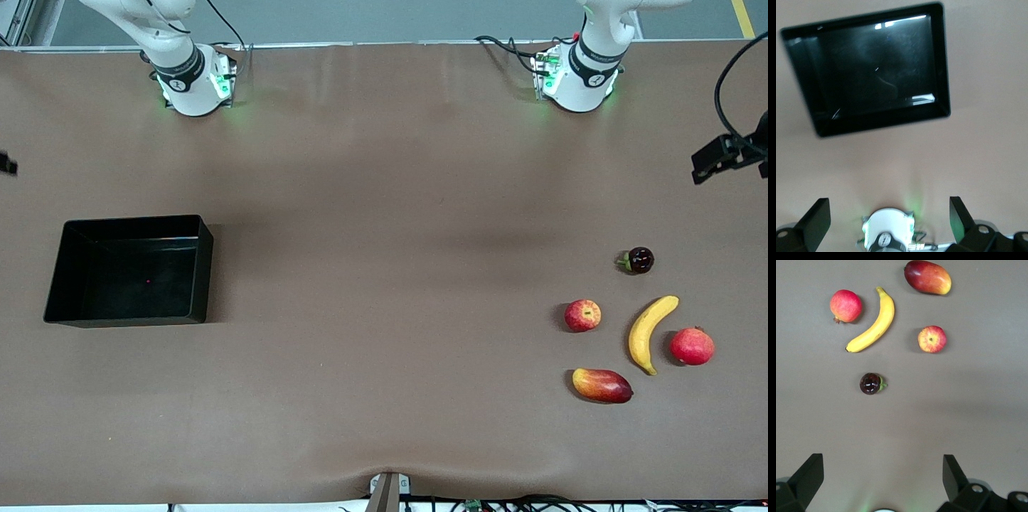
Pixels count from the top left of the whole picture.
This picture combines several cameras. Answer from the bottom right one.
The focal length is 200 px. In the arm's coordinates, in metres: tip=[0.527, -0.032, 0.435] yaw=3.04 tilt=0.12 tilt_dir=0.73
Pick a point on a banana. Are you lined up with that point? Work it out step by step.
Banana: pixel (875, 324)
Going straight down, the gripper lands at: (904, 383)
Offset right in the image ≈ -0.071 m
Offset up in the image ≈ 0.163 m
Image right, in the arm's axes = (cos(yaw), sin(yaw)) = (cos(3.04), sin(3.04)) = (-0.995, 0.101)
Image up, in the arm's axes = (-sin(yaw), cos(yaw)) = (-0.101, -0.995)
Move = offset right · image right + offset up · image up = -0.071 · (-0.995, 0.101) + 0.163 · (-0.101, -0.995) = (0.054, -0.169) m
New position = tip + move = (0.527, -0.032) + (0.054, -0.169) = (0.581, -0.201) m
Length of the move = √(0.054² + (-0.169)²) = 0.177 m
Lined up (within 0.02 m)? 0.177 ≥ 0.02, so no
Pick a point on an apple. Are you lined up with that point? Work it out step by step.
Apple: pixel (932, 339)
Going straight down, the gripper lands at: (904, 383)
Offset right in the image ≈ 0.072 m
Offset up in the image ≈ 0.118 m
Image right, in the arm's axes = (cos(yaw), sin(yaw)) = (cos(3.04), sin(3.04)) = (-0.995, 0.101)
Image up, in the arm's axes = (-sin(yaw), cos(yaw)) = (-0.101, -0.995)
Move = offset right · image right + offset up · image up = 0.072 · (-0.995, 0.101) + 0.118 · (-0.101, -0.995) = (-0.084, -0.110) m
New position = tip + move = (0.527, -0.032) + (-0.084, -0.110) = (0.443, -0.142) m
Length of the move = √((-0.084)² + (-0.110)²) = 0.138 m
Lined up (within 0.02 m)? 0.138 ≥ 0.02, so no
